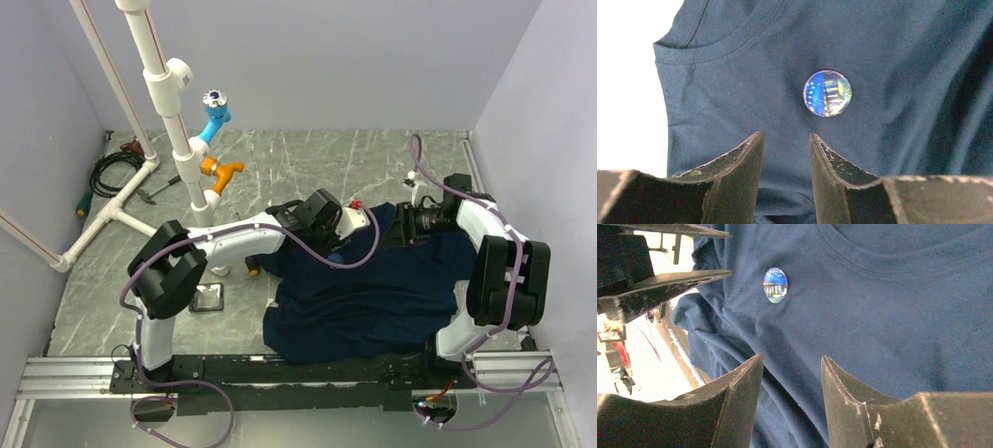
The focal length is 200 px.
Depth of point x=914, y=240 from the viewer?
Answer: 152 millimeters from the camera.
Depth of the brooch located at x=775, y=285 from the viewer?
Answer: 253 millimeters from the camera.
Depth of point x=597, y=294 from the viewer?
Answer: 138 millimeters from the camera.
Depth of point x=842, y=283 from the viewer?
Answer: 201 millimeters from the camera.
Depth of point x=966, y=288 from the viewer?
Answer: 144 millimeters from the camera.
